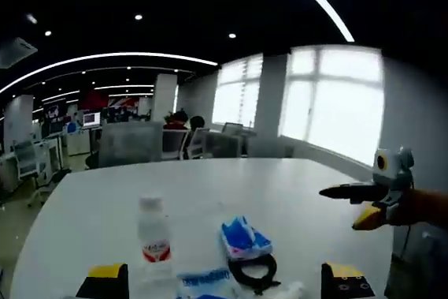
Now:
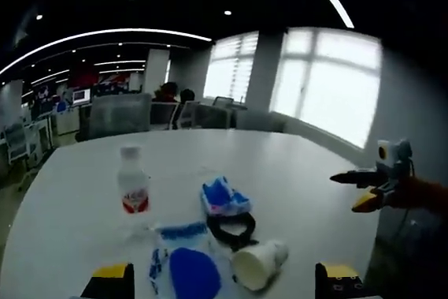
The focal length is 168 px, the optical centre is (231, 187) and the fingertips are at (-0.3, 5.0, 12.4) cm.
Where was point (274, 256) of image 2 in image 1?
out of view
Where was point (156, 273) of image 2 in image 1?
out of view
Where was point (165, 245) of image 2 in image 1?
[188, 292]
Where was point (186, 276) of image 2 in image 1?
out of view
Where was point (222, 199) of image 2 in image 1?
[243, 243]
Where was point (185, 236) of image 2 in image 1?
[208, 282]
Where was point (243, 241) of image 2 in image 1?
[266, 282]
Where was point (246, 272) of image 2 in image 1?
out of view
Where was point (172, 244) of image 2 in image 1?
[195, 291]
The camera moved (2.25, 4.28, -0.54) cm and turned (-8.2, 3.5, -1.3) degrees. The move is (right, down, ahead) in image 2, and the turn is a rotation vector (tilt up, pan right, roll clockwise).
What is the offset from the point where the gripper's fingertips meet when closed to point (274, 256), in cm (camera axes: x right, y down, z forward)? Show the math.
Same point in image 1: out of view, so can't triangulate
Depth by eye ≈ 24.0 cm
Right of the camera ≈ 6.7 cm
Down from the camera ≈ 10.8 cm
From the fingertips = (right, down, depth) - fingertips = (6.7, 10.8, 24.0) - (-0.3, 5.0, 12.4) = (7.0, 5.8, 11.6) cm
Would the fingertips close on that exact spot? no
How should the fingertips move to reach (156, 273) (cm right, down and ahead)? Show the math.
Same point in image 1: out of view, so can't triangulate
Depth by eye ≈ 22.6 cm
Right of the camera ≈ -12.2 cm
Down from the camera ≈ 13.9 cm
From the fingertips = (right, down, depth) - fingertips = (-12.2, 13.9, 22.6) - (-0.3, 5.0, 12.4) = (-11.9, 8.9, 10.2) cm
Would the fingertips close on that exact spot? no
